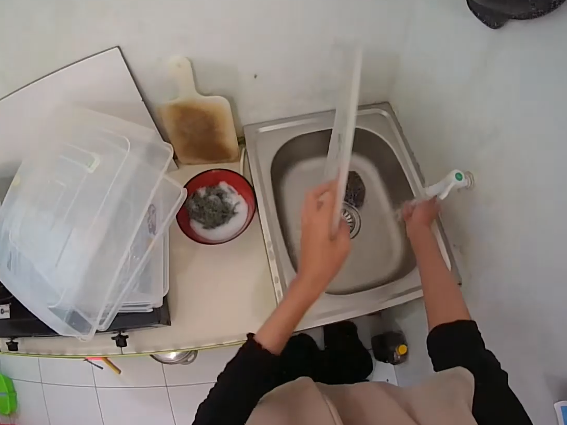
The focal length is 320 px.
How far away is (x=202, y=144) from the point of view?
0.739m

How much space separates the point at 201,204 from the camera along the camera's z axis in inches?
28.62

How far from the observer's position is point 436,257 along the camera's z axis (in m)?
0.474

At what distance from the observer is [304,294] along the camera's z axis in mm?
384

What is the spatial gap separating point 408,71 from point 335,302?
56.1 centimetres

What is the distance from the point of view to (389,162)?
0.771 metres

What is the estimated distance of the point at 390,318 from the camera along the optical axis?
1.177 metres

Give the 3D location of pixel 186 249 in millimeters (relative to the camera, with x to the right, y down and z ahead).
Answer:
(-226, 88, 718)

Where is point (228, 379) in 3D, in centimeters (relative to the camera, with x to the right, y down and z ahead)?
(-7.2, 22.0, 37.6)

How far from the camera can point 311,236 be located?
403mm

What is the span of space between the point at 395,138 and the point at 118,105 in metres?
0.658

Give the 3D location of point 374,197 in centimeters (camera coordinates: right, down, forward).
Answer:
(24.2, -3.9, 82.9)

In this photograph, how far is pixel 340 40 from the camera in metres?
0.617

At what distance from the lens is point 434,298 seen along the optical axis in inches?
16.38

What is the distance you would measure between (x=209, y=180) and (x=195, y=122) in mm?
137
